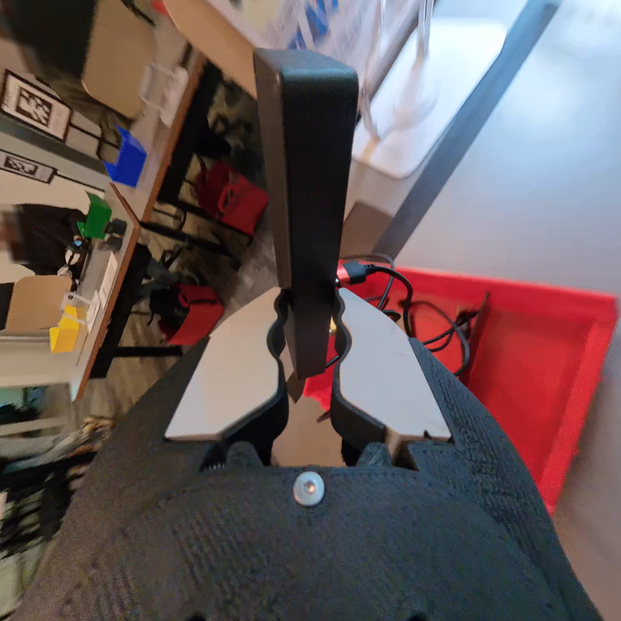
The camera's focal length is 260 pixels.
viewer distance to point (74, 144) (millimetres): 4024
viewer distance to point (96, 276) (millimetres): 1609
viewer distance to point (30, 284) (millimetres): 1322
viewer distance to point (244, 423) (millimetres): 66
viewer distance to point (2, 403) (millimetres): 4335
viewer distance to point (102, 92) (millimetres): 1061
